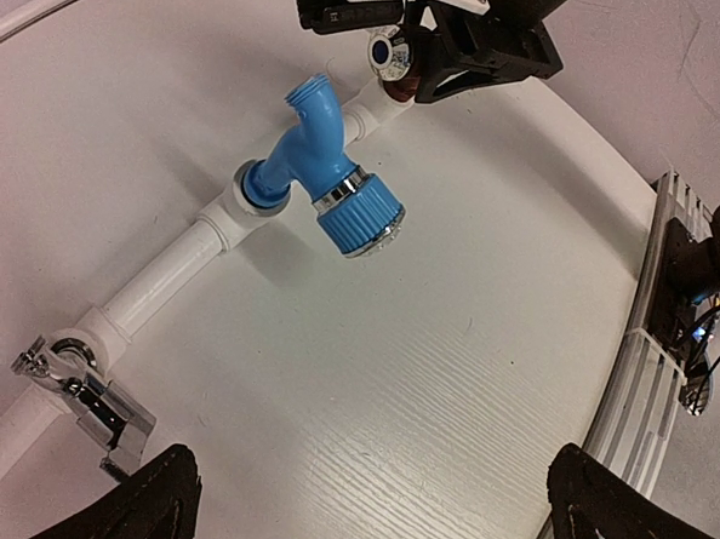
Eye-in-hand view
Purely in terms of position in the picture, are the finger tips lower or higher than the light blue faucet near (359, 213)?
Lower
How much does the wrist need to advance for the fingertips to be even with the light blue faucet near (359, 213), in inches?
About 4.5in
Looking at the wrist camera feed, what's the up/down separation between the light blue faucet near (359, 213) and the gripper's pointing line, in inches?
Up by 1.0in
